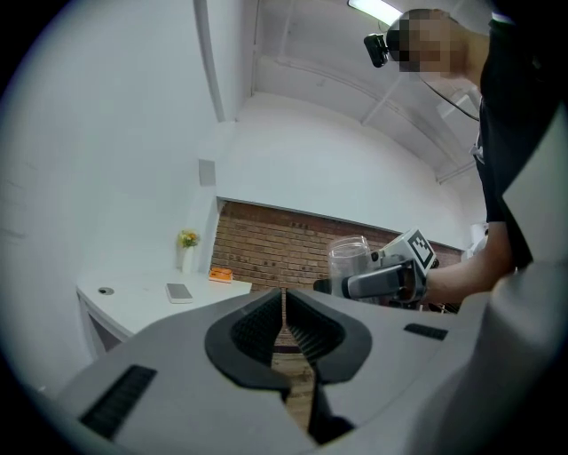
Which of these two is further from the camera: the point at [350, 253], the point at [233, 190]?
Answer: I think the point at [233, 190].
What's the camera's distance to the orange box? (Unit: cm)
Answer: 83.1 centimeters from the camera.
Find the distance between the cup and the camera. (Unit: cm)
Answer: Around 16.9 centimeters.
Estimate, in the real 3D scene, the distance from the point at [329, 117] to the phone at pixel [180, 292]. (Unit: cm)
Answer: I'd say 227.8 centimeters.
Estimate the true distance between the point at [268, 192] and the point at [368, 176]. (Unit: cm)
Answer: About 119.9 centimeters, straight-line.
